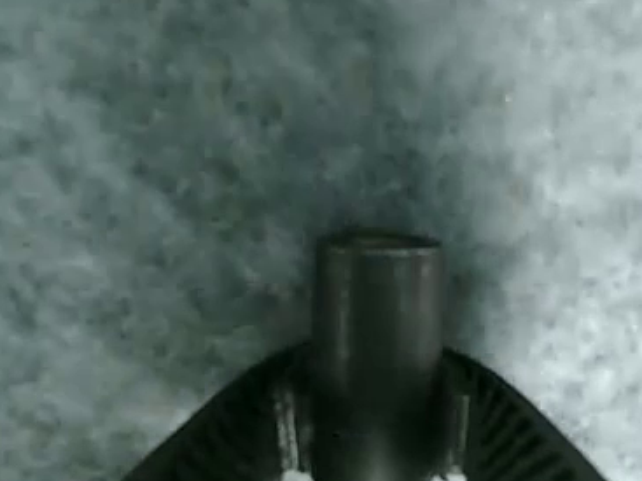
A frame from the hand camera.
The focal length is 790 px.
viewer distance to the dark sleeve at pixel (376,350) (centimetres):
11.6
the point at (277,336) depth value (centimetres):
15.2
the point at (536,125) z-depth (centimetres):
14.0
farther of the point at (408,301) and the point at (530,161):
point at (530,161)
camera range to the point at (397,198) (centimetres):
14.5
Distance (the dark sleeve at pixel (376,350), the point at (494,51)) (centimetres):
5.9
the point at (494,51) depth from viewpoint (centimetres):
13.8
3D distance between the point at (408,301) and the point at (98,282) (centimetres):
6.4
